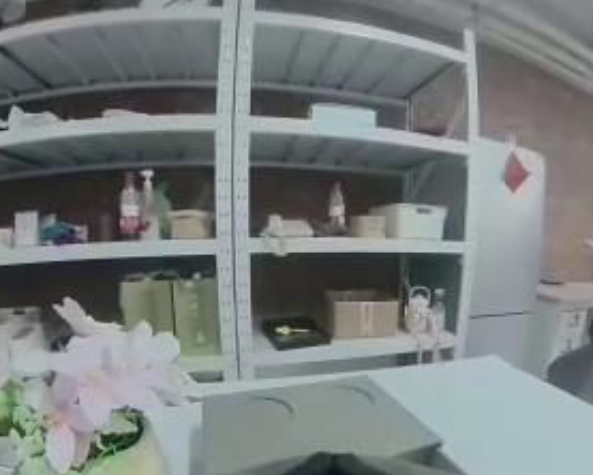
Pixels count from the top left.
1. How much farther from the viewer is the point at (388, 159) than the point at (223, 46)?
Roughly 0.49 metres farther from the camera.
2. How much farther from the viewer is the point at (401, 232) than the point at (198, 461)?
Roughly 0.98 metres farther from the camera.
3. How much farther from the viewer is the point at (538, 347) than the point at (277, 37)?
Roughly 0.41 metres farther from the camera.
4. What's the distance to the point at (330, 125) from the camera position?
Close to 1.17 metres.
5. Estimate the true distance between the point at (538, 347) and the point at (223, 46).
~2.32 metres
6. In the actual world, the point at (330, 125) is how far from the point at (388, 159)?
It's about 0.53 metres.
7. Could you work out the distance between the point at (198, 461) and the point at (277, 37)?
Around 1.43 metres.
